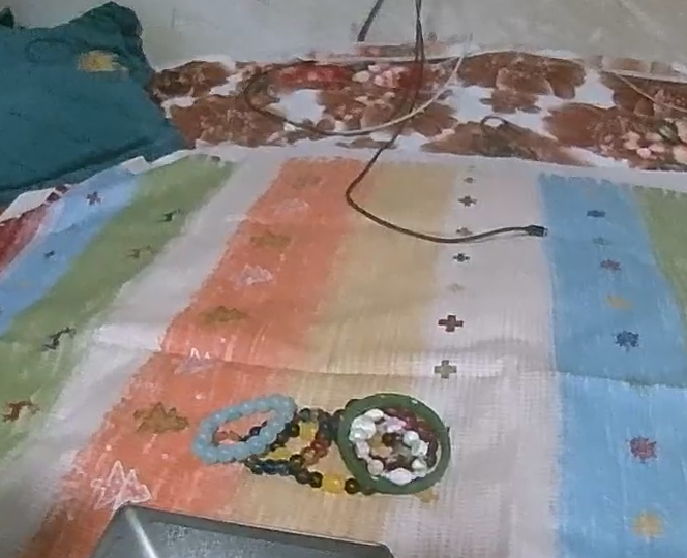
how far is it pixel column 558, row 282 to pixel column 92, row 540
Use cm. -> 42.7
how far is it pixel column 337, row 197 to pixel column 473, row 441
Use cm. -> 38.6
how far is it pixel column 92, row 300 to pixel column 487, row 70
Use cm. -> 72.5
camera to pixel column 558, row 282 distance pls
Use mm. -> 543
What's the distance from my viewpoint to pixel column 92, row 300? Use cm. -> 57.5
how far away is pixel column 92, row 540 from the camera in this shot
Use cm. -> 33.3
